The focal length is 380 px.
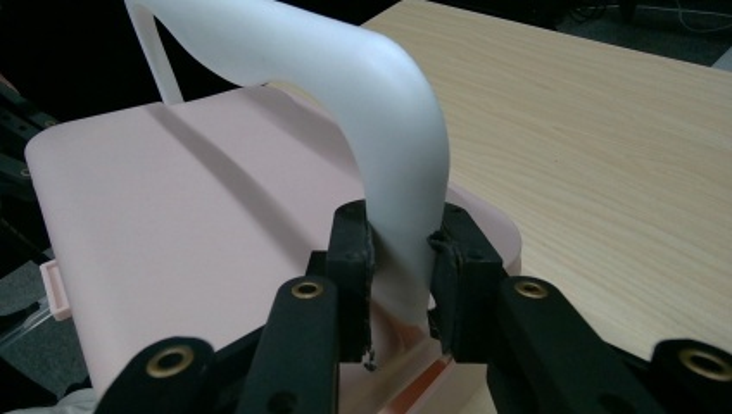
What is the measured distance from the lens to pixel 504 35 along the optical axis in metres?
0.522

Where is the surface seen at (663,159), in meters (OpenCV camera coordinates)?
(0.273, -0.043, 0.340)

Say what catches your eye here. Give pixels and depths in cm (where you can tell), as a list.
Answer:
- lid (175,214)
- handle (389,112): 7.3 cm

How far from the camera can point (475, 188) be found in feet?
1.195

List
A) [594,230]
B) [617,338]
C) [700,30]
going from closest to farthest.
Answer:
[617,338], [594,230], [700,30]

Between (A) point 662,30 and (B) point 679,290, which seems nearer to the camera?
(B) point 679,290

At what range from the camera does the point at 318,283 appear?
0.072m

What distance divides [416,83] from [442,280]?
0.141 feet

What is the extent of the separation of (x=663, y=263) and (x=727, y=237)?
0.177 ft

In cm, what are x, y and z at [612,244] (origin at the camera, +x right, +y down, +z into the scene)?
(19.8, 3.0, 30.0)

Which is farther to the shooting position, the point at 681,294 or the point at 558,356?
the point at 681,294

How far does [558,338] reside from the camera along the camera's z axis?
58mm

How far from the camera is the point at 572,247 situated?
306 millimetres

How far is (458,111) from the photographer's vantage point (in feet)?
1.442

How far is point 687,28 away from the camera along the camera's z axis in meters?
1.393

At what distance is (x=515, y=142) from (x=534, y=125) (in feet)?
0.111

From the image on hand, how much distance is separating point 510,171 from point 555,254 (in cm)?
9.7

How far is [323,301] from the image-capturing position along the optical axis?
0.219 feet
